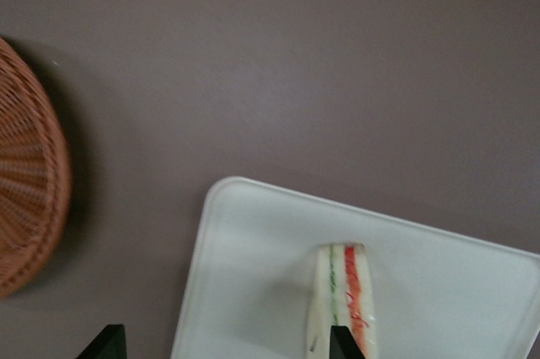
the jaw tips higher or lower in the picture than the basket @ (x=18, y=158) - lower
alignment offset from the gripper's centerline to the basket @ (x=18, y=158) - 9.3 in to the left, then 3.2 in up
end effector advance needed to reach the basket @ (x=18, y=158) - 8.4 in
